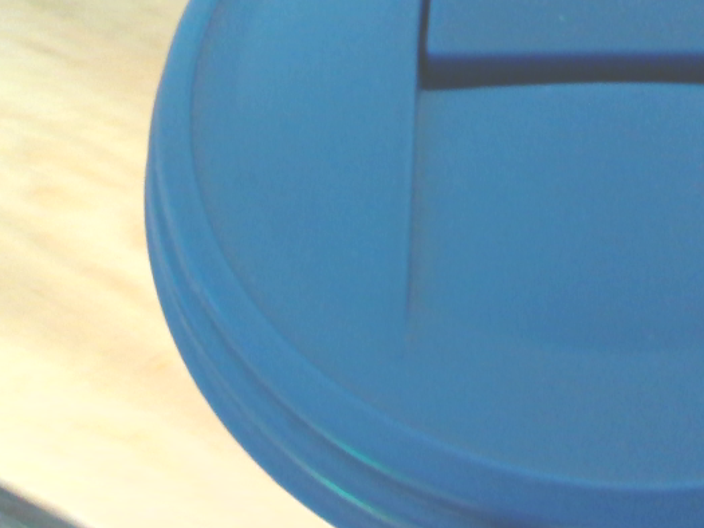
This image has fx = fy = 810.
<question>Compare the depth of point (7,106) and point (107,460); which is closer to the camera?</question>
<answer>Point (107,460).</answer>
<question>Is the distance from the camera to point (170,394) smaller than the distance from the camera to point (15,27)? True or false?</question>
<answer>True.</answer>
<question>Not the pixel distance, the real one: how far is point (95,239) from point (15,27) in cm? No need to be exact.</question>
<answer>12 centimetres.</answer>
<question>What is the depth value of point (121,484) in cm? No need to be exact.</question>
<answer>34 centimetres.</answer>
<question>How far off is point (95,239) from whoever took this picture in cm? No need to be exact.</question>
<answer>38 centimetres.</answer>
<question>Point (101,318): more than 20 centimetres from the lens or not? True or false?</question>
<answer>True.</answer>
